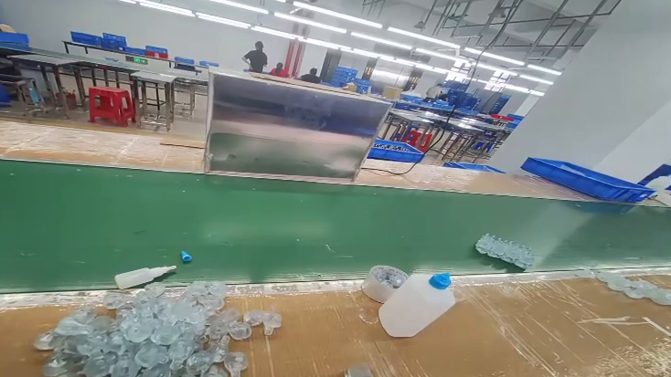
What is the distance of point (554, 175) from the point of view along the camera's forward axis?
7.696 ft

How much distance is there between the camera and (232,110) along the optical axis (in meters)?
0.89

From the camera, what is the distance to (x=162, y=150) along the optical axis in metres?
1.07

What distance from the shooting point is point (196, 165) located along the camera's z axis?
101.3cm

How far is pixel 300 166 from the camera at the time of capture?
107.9 cm

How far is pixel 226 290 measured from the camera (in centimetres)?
47.0

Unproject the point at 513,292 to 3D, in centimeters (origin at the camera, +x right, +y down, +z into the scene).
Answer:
(42.8, 33.8, 73.4)

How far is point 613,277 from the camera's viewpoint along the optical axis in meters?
0.95

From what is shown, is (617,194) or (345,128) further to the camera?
(617,194)

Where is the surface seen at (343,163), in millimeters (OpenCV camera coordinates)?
(22, -121, 1128)

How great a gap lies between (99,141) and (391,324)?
4.156ft

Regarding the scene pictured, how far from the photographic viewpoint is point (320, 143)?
1.06 meters

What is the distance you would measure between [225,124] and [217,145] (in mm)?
95

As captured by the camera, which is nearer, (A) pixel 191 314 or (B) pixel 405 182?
(A) pixel 191 314

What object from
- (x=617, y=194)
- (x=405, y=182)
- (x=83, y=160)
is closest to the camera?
(x=83, y=160)

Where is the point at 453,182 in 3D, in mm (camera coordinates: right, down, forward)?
(603, -32, 1616)

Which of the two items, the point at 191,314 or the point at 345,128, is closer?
the point at 191,314

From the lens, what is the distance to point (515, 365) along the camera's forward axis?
19.91 inches

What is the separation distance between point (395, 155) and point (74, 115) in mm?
3829

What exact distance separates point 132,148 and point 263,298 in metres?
0.96

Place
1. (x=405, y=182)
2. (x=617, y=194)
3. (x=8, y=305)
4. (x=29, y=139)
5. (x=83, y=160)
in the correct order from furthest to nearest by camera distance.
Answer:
(x=617, y=194) → (x=405, y=182) → (x=29, y=139) → (x=83, y=160) → (x=8, y=305)

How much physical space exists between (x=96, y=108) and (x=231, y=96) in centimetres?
350.6

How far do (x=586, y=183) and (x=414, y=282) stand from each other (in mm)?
2394
